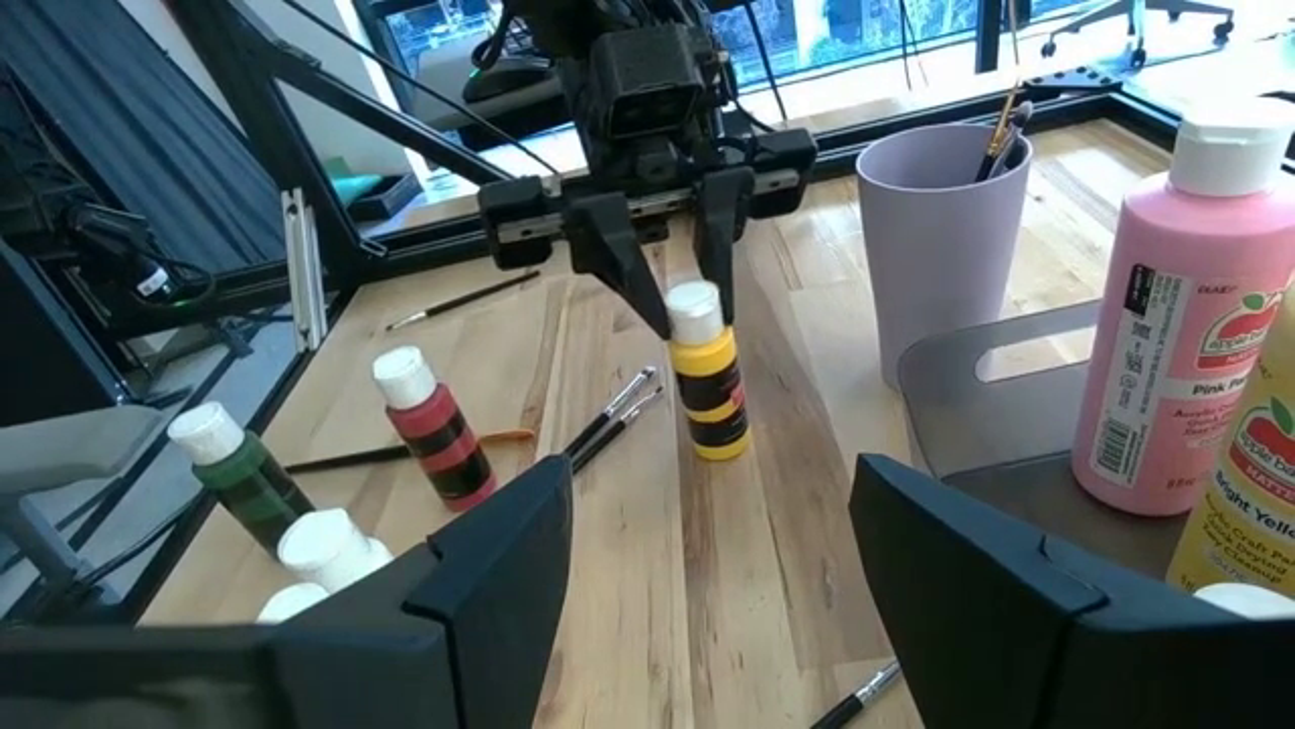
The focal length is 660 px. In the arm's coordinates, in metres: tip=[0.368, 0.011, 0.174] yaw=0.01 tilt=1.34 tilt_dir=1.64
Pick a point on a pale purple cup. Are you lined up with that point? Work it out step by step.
Pale purple cup: at (941, 223)
Spot straight below the gripper: below the picture
Error right in the picture ≈ 0.100 m
Error up in the picture ≈ 0.189 m
Picture right, in the arm's axes = (cos(yaw), sin(yaw)) = (cos(0.01), sin(0.01)) = (1.000, 0.010)
Picture up, in the arm's axes = (-sin(yaw), cos(yaw)) = (-0.010, 1.000)
Move = error right × picture right + error up × picture up = 0.100 × (1.000, 0.010) + 0.189 × (-0.010, 1.000) = (0.098, 0.190) m
Goal = tip + move = (0.368, 0.011) + (0.098, 0.190) = (0.466, 0.201) m
Length of the move = √(0.098² + 0.190²) = 0.214 m
Lined up (within 0.02 m)? 0.214 ≥ 0.02, so no
